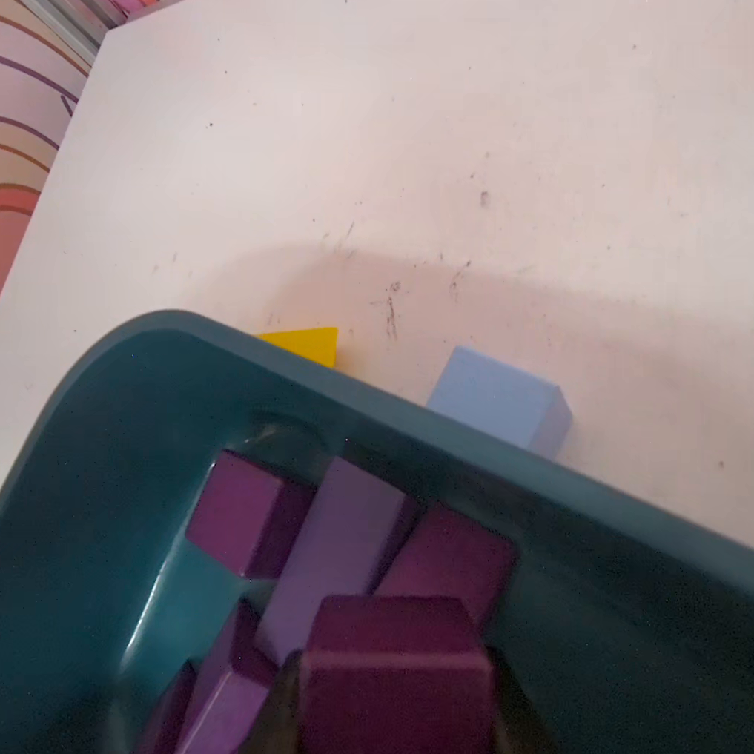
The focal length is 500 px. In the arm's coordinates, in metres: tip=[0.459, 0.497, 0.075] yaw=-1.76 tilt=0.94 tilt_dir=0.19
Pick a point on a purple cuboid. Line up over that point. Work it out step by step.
Purple cuboid: pixel (398, 680)
Spot straight below the gripper: (485, 656)
Error right in the picture ≈ 0.013 m (measured parallel to the ground, though from here the point appears left of the landing spot)
Error up in the picture ≈ 0.002 m
Picture right, in the arm's axes = (cos(yaw), sin(yaw)) = (cos(-1.76), sin(-1.76)) = (-0.188, -0.982)
Picture up, in the arm's axes = (-sin(yaw), cos(yaw)) = (0.982, -0.188)
Move = error right * picture right + error up * picture up = 0.013 * (-0.188, -0.982) + 0.002 * (0.982, -0.188) = (0.000, -0.013) m
New position = tip + move = (0.459, 0.497) + (0.000, -0.013) = (0.459, 0.484) m
Length of the move = sqrt(0.000^2 + (-0.013)^2) = 0.013 m
Lined up to begin with (within 0.02 m)? 0.013 < 0.02, so yes
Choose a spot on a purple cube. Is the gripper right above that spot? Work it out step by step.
Purple cube: pixel (452, 560)
Spot straight below the gripper: (485, 656)
Error right in the picture ≈ -0.005 m
Error up in the picture ≈ 0.024 m
Picture right, in the arm's axes = (cos(yaw), sin(yaw)) = (cos(-1.76), sin(-1.76)) = (-0.188, -0.982)
Picture up, in the arm's axes = (-sin(yaw), cos(yaw)) = (0.982, -0.188)
Move = error right * picture right + error up * picture up = -0.005 * (-0.188, -0.982) + 0.024 * (0.982, -0.188) = (0.025, 0.000) m
New position = tip + move = (0.459, 0.497) + (0.025, 0.000) = (0.484, 0.497) m
Length of the move = sqrt(0.025^2 + 0.000^2) = 0.025 m
Lined up (within 0.02 m)? 0.025 >= 0.02, so no
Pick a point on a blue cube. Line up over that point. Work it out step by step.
Blue cube: pixel (487, 393)
Spot straight below the gripper: (485, 656)
Error right in the picture ≈ 0.013 m
Error up in the picture ≈ 0.063 m
Picture right, in the arm's axes = (cos(yaw), sin(yaw)) = (cos(-1.76), sin(-1.76)) = (-0.188, -0.982)
Picture up, in the arm's axes = (-sin(yaw), cos(yaw)) = (0.982, -0.188)
Move = error right * picture right + error up * picture up = 0.013 * (-0.188, -0.982) + 0.063 * (0.982, -0.188) = (0.059, -0.025) m
New position = tip + move = (0.459, 0.497) + (0.059, -0.025) = (0.518, 0.472) m
Length of the move = sqrt(0.059^2 + (-0.025)^2) = 0.064 m
Lined up to begin with (within 0.02 m)? 0.064 >= 0.02, so no
